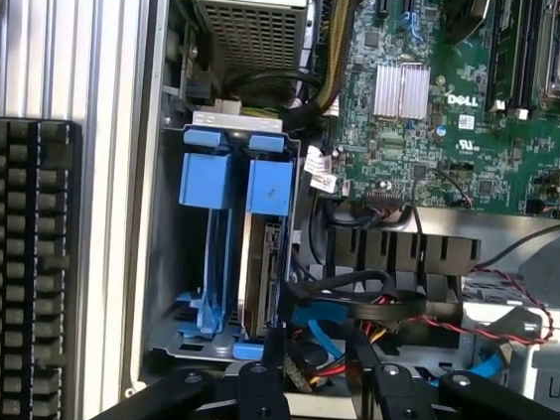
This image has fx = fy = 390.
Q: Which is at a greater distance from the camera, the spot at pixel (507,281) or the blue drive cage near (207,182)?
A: the spot at pixel (507,281)
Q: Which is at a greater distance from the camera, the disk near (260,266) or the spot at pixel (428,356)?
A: the spot at pixel (428,356)
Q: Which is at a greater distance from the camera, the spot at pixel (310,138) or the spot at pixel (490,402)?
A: the spot at pixel (310,138)
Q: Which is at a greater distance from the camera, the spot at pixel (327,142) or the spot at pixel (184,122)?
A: the spot at pixel (327,142)
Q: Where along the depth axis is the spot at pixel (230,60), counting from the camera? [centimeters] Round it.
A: ~26 centimeters
